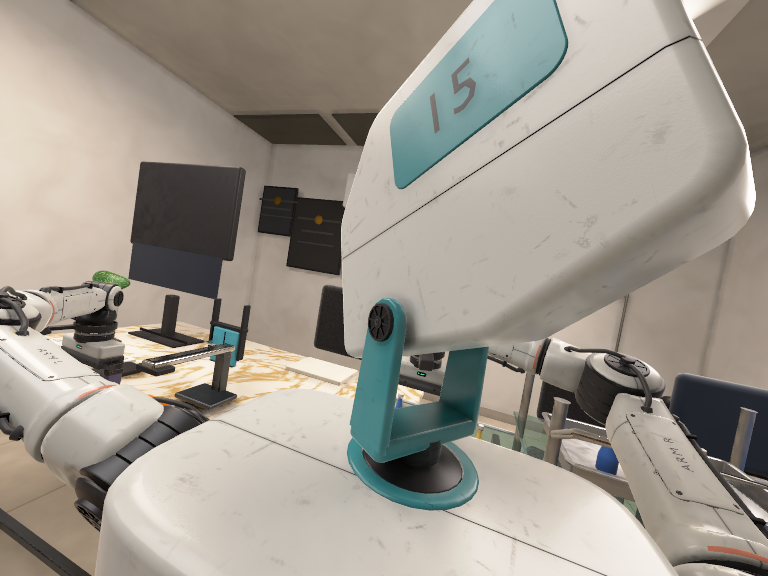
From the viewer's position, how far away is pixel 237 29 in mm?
2041

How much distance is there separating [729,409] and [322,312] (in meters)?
2.376

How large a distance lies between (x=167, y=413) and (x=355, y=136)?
11.582 feet

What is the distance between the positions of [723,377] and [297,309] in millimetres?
4126

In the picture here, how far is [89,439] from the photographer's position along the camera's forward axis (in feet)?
0.844

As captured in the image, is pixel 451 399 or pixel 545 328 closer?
pixel 545 328

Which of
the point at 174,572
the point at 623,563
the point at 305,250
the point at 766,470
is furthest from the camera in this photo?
the point at 305,250

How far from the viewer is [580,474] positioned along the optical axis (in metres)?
0.747

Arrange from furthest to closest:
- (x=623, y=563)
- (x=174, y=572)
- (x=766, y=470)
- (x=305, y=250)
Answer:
(x=305, y=250) → (x=766, y=470) → (x=623, y=563) → (x=174, y=572)

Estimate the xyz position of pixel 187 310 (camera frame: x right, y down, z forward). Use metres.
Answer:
(-2.159, 0.247, 3.249)

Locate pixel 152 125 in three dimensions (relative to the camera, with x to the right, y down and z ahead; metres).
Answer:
(-2.058, -1.445, 2.629)

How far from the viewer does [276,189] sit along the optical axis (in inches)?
152.59

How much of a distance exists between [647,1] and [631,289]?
0.393ft

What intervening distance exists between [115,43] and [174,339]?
249.3 centimetres

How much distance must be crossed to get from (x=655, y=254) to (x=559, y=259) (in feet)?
0.117

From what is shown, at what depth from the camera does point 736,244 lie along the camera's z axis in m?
2.450

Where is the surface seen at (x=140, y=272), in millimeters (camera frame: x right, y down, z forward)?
(-1359, -86, 1650)

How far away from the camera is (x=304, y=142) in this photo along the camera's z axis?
3.717m

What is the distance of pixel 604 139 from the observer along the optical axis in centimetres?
11.9

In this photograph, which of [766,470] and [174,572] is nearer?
[174,572]

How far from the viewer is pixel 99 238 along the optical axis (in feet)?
7.903

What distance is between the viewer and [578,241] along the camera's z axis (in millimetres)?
122
